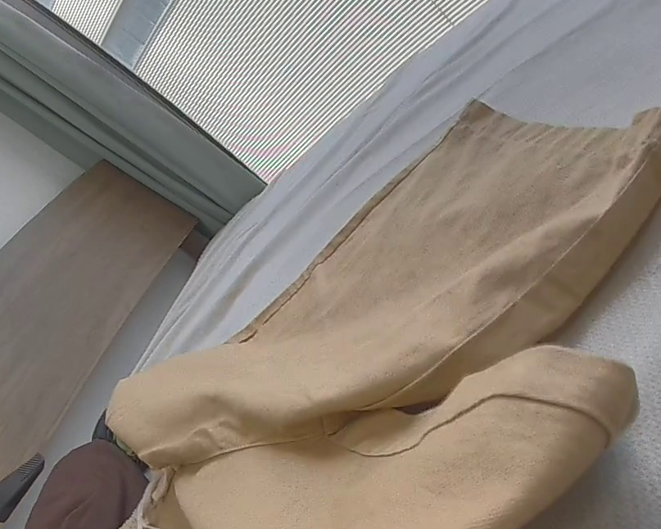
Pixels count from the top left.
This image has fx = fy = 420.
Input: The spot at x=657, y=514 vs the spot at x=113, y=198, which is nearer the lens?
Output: the spot at x=657, y=514
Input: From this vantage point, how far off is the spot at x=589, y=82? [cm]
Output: roughly 25.9 centimetres
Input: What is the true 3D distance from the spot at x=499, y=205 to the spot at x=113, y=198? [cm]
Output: roughly 132.0 centimetres
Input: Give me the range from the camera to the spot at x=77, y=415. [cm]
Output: roughly 86.7 centimetres
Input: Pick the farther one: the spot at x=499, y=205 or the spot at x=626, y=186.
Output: the spot at x=499, y=205
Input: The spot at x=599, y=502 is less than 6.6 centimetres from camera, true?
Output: no
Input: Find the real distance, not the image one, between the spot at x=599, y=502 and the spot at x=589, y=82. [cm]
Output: roughly 27.1 centimetres
